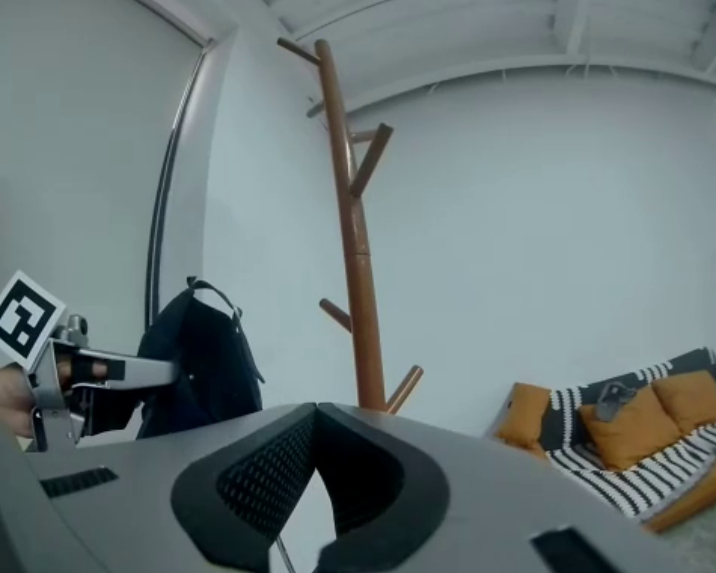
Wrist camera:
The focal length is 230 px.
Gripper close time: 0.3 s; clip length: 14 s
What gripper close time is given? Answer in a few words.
0.3 s

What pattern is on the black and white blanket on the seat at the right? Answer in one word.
Striped

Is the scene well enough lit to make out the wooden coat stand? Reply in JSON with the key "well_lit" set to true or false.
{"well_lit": true}

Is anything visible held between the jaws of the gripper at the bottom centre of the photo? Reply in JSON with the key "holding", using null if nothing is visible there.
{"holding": null}

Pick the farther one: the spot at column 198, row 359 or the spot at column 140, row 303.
I'd go with the spot at column 140, row 303.

